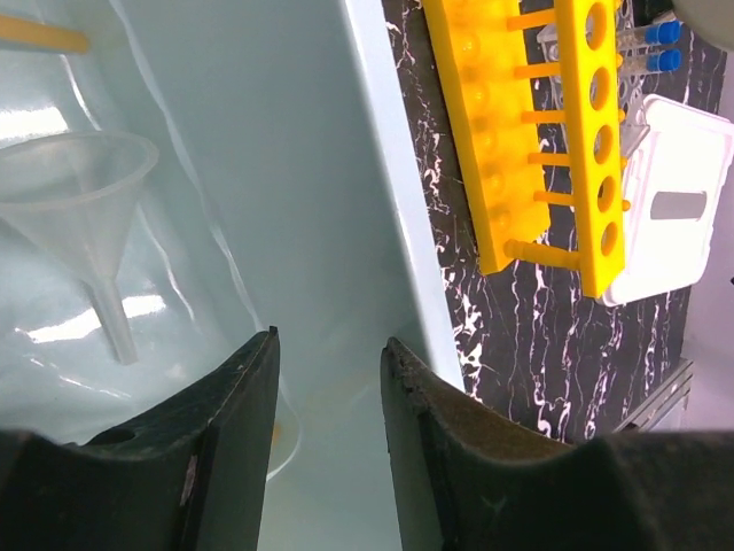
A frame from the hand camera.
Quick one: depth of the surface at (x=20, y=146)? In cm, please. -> 18.1 centimetres
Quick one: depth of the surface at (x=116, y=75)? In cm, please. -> 19.0 centimetres
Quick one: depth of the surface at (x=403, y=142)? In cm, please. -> 11.3 centimetres
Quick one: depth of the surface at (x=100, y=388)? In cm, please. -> 22.1 centimetres
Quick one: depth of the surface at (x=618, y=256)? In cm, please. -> 33.7 centimetres
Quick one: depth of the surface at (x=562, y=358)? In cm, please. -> 52.5 centimetres
